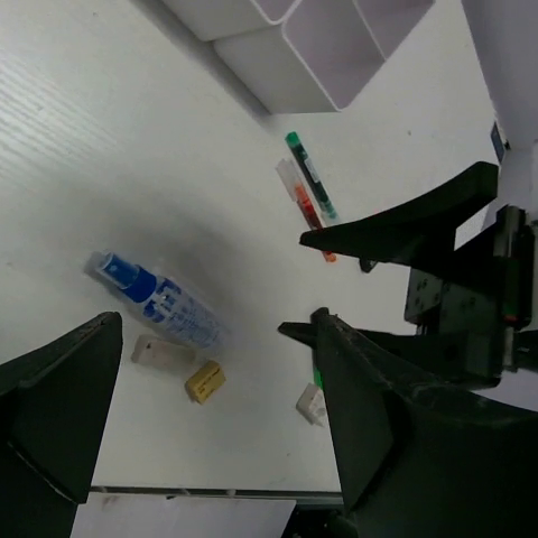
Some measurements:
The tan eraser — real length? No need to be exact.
About 4 centimetres

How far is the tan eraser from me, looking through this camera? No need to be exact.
About 38 centimetres

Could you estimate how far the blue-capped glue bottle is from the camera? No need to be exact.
About 32 centimetres

